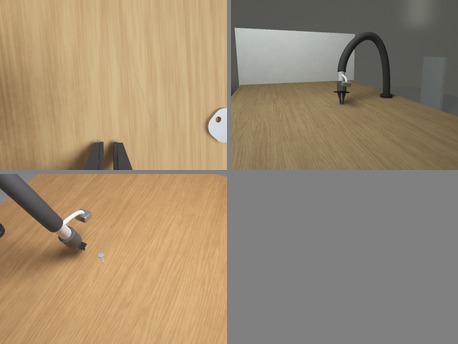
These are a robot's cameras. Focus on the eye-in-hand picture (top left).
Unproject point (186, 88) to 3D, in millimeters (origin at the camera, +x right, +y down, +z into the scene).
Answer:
(47, 2, 128)

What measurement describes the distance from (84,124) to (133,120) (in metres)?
0.031

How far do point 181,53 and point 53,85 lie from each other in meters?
0.082

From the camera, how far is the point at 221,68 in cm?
13.0

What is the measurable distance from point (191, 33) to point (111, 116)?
0.238 feet

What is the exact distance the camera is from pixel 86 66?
12.0cm

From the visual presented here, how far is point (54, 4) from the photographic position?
11.6 cm

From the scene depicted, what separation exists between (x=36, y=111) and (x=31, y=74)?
2.3 cm

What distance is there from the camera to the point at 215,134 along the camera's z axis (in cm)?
12.9

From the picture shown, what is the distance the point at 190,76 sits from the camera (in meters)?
0.128

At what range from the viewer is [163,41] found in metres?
0.125

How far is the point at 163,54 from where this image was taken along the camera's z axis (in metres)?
0.125

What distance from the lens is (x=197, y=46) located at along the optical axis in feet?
0.418

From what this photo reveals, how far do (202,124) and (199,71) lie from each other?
35 mm

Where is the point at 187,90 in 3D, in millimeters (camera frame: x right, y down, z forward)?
(48, 4, 128)

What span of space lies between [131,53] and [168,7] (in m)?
0.036

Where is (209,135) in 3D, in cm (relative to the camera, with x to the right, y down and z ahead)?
(6.4, 3.3, 13.1)

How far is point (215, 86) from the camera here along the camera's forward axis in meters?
0.130
